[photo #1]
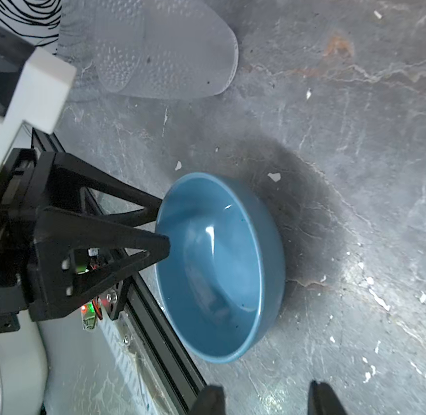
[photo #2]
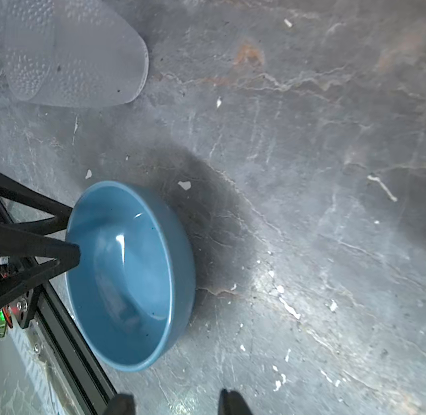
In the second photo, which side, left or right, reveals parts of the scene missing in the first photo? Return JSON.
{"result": "right"}

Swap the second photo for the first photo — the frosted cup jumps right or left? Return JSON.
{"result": "right"}

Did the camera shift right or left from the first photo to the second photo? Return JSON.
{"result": "right"}

